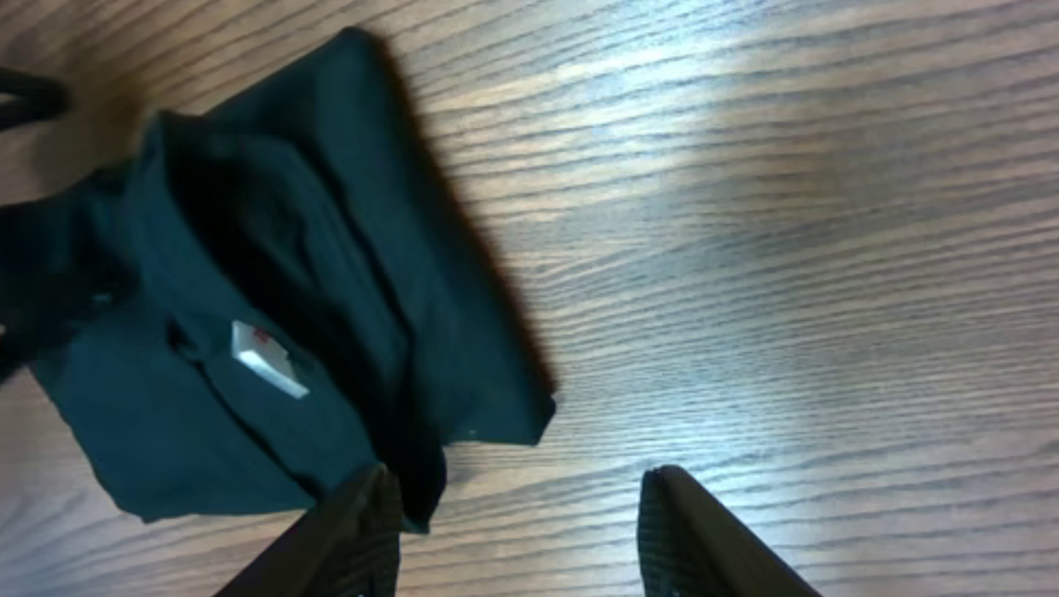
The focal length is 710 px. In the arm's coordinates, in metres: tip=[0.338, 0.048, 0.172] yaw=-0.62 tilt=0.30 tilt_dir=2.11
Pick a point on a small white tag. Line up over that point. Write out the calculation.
Small white tag: pixel (259, 352)
Where the gripper would land: (652, 195)
Offset right in the picture ≈ -0.137 m
Offset up in the picture ≈ -0.059 m
Picture right, in the arm's axes = (cos(yaw), sin(yaw)) = (cos(-0.62), sin(-0.62)) = (0.814, -0.581)
Picture up, in the arm's axes = (-sin(yaw), cos(yaw)) = (0.581, 0.814)
Move = offset right × picture right + offset up × picture up = -0.137 × (0.814, -0.581) + (-0.059) × (0.581, 0.814) = (-0.146, 0.032) m
Goal = tip + move = (0.338, 0.048) + (-0.146, 0.032) = (0.192, 0.080) m
Length of the move = √((-0.146)² + 0.032²) = 0.149 m
Lined up before moving (within 0.02 m)? 0.149 ≥ 0.02, so no
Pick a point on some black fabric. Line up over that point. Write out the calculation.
Black fabric: pixel (278, 224)
Where the gripper would land: (652, 195)
Offset right in the picture ≈ -0.137 m
Offset up in the picture ≈ -0.013 m
Picture right, in the arm's axes = (cos(yaw), sin(yaw)) = (cos(-0.62), sin(-0.62)) = (0.814, -0.581)
Picture up, in the arm's axes = (-sin(yaw), cos(yaw)) = (0.581, 0.814)
Move = offset right × picture right + offset up × picture up = -0.137 × (0.814, -0.581) + (-0.013) × (0.581, 0.814) = (-0.119, 0.069) m
Goal = tip + move = (0.338, 0.048) + (-0.119, 0.069) = (0.219, 0.117) m
Length of the move = √((-0.119)² + 0.069²) = 0.138 m
Lined up before moving (within 0.02 m)? 0.138 ≥ 0.02, so no
